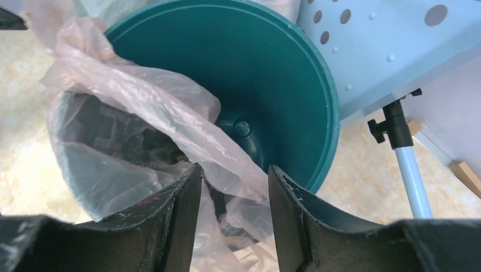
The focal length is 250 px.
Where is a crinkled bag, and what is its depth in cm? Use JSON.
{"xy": [133, 128], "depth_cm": 28.8}
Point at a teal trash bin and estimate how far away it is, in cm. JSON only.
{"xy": [224, 42], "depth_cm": 29.7}
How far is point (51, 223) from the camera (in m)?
0.034
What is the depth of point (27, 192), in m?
0.462
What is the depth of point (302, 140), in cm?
27.7
